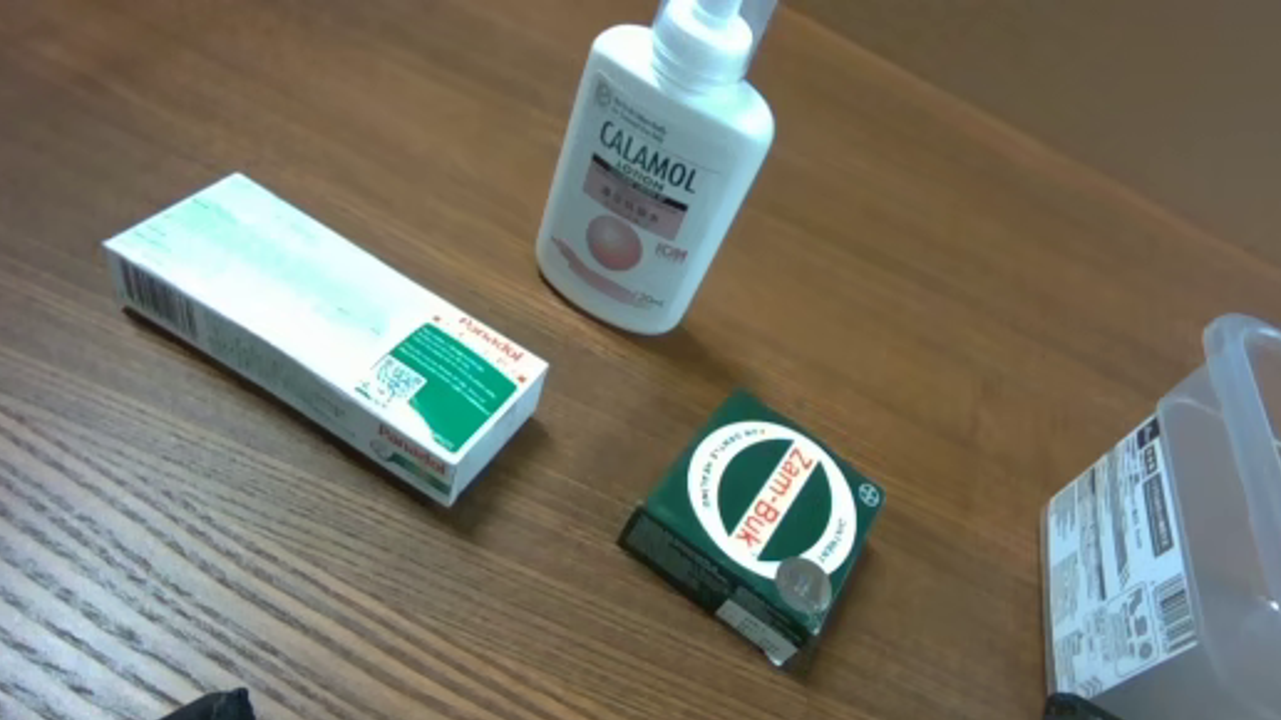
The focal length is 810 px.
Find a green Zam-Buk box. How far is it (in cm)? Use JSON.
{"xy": [750, 525], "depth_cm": 24.0}
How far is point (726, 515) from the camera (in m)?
0.239
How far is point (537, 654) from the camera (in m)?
0.222
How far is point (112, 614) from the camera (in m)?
0.192
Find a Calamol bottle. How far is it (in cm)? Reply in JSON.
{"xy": [674, 122], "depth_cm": 23.9}
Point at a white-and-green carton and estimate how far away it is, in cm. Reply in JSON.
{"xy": [237, 271], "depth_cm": 23.2}
